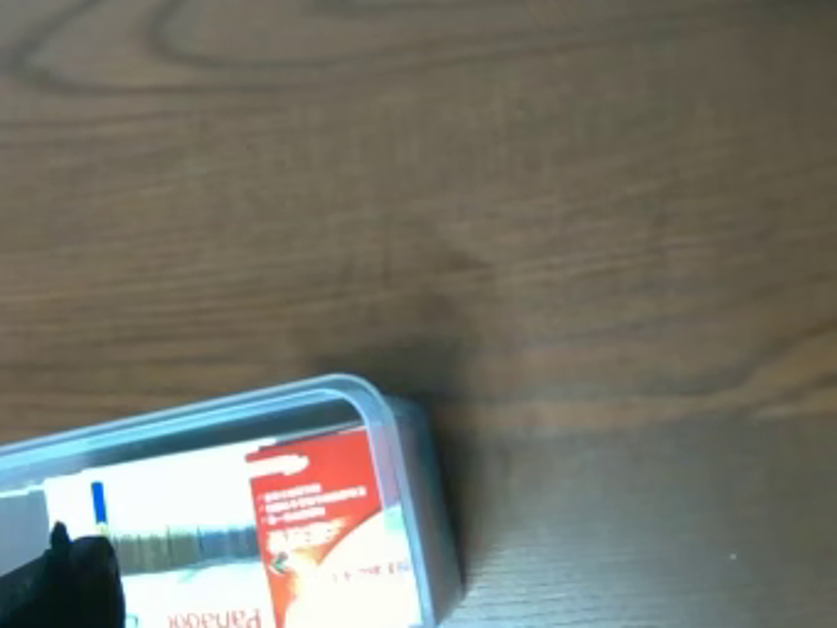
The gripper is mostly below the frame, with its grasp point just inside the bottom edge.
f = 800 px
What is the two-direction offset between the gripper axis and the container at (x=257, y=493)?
left by 4.5 inches, down by 5.6 inches
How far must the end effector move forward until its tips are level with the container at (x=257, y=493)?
about 8.3 inches
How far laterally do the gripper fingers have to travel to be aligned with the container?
left by 4.5 inches
